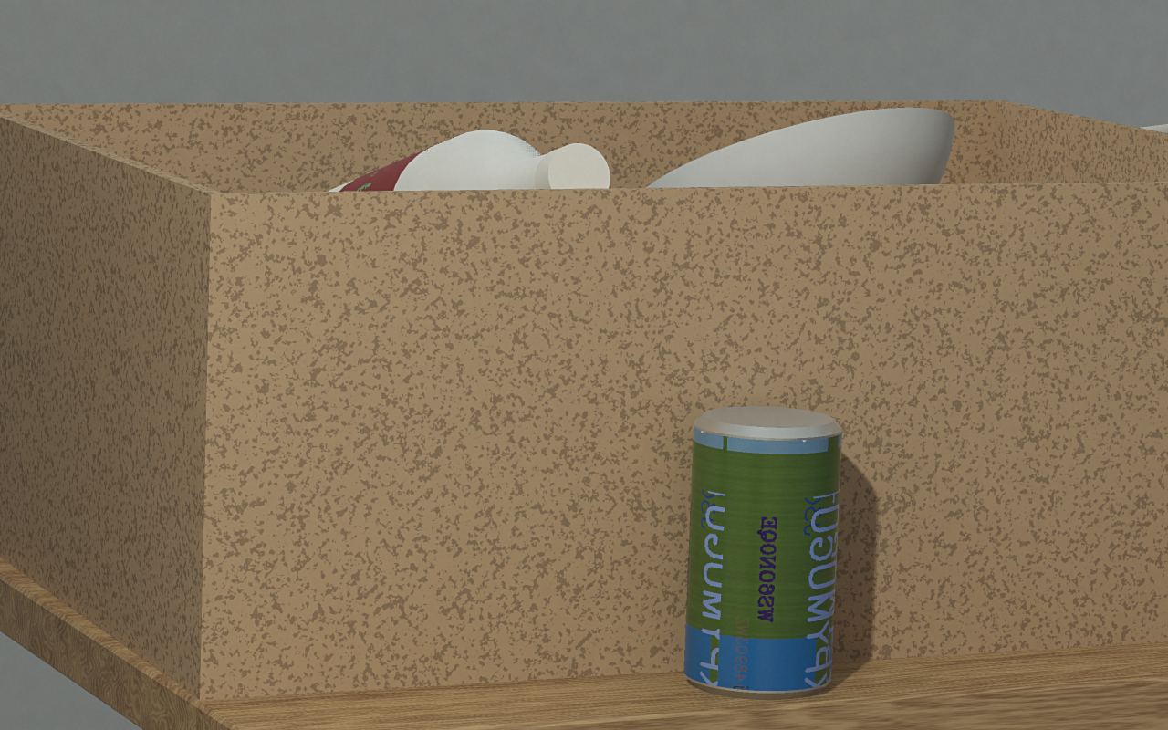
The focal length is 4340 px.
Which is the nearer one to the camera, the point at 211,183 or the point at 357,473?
the point at 357,473

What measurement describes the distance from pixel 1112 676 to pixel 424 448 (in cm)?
34.1

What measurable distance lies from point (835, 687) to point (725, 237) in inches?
8.18

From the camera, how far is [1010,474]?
2022mm

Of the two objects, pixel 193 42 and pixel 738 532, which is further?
pixel 193 42

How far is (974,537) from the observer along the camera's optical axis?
6.624ft

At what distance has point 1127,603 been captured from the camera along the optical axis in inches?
81.00

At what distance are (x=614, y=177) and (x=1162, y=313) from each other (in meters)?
0.408

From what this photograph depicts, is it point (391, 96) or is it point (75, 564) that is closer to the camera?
point (75, 564)

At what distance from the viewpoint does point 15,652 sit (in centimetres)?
493.9

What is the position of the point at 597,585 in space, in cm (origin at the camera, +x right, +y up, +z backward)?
(0.6, -9.9, -194.6)

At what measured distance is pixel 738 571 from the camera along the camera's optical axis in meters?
1.907

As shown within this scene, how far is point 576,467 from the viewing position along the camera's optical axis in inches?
76.12

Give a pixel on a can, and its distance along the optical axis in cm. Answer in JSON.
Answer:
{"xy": [762, 552], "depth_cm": 190.4}

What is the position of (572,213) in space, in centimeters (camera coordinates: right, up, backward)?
(-0.5, 6.7, -191.4)

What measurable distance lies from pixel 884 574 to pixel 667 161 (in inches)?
16.68

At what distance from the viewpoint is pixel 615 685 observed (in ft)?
6.349

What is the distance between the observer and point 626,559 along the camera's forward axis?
1.950 meters
